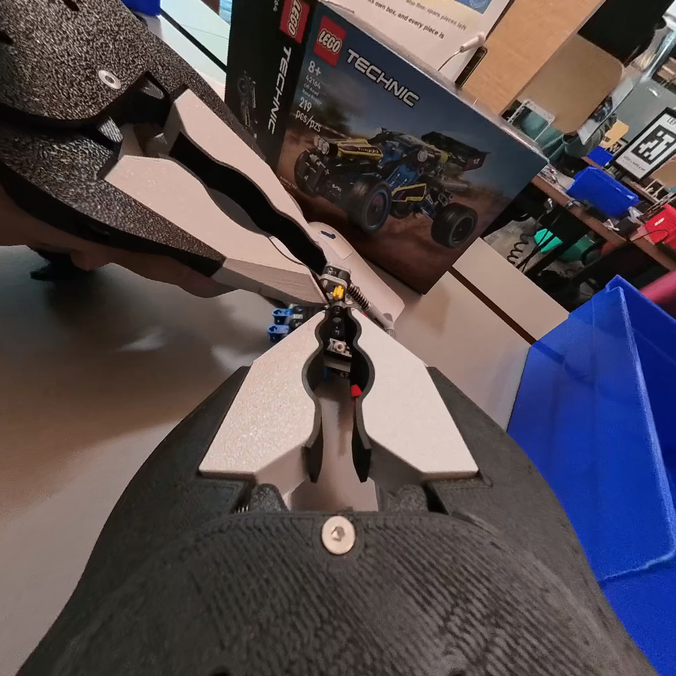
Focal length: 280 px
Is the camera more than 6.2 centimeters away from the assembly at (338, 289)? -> yep
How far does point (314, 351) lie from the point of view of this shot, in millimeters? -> 101 millimeters
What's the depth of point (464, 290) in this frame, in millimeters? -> 348 millimeters
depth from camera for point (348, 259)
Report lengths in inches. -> 10.3 inches
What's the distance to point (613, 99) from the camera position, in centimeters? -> 103.1 centimeters
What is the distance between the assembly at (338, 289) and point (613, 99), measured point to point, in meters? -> 1.575 meters
